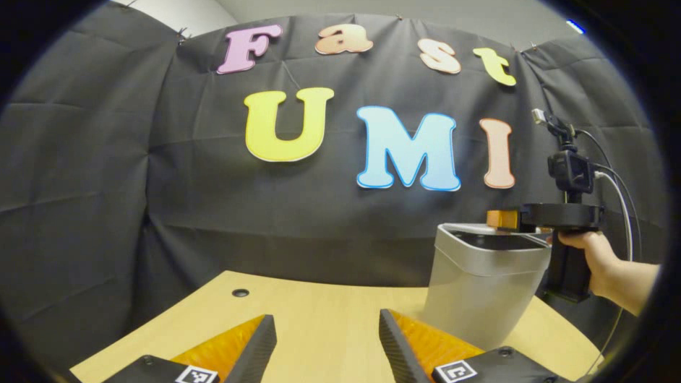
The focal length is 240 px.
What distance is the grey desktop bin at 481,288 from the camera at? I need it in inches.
12.5 in
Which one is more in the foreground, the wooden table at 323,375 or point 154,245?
the wooden table at 323,375
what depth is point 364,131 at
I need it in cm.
75.3 cm
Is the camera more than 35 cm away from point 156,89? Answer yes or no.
yes
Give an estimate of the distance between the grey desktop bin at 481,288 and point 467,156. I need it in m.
0.564 m
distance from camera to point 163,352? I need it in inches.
10.9 in
